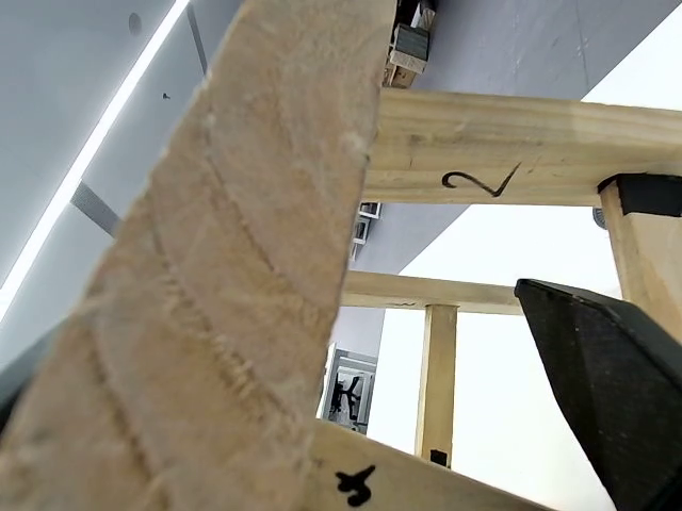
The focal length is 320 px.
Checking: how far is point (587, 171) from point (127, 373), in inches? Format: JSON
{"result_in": 5.1}

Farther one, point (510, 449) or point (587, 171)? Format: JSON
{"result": "point (510, 449)"}

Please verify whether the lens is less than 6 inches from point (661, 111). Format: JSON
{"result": true}

